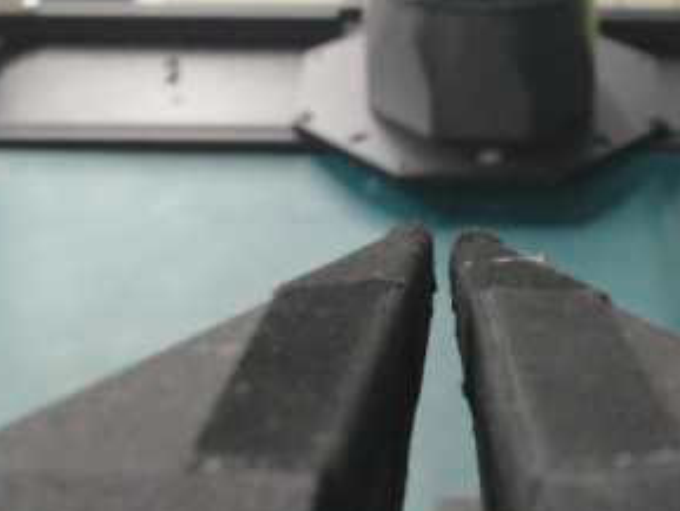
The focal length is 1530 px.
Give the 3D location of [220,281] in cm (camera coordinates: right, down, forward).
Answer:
(-4.9, 1.1, 64.1)

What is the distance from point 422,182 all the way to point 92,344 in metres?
0.168

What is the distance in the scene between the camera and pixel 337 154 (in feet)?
2.347

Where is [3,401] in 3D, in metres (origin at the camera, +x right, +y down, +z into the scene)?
(-0.122, 0.053, 0.574)

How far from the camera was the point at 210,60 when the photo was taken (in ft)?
2.693

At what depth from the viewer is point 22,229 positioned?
26.52 inches

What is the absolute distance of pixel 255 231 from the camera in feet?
2.211

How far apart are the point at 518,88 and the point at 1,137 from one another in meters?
0.246

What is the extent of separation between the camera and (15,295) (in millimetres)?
632

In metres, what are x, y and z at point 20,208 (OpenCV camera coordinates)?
(-0.140, -0.021, 0.689)

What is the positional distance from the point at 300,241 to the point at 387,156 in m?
0.059

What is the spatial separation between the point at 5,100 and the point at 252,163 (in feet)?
0.462

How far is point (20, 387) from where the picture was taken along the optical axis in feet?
1.906

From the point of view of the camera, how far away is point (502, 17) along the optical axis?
25.43 inches

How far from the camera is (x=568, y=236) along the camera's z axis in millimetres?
661

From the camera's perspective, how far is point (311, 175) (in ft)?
2.352
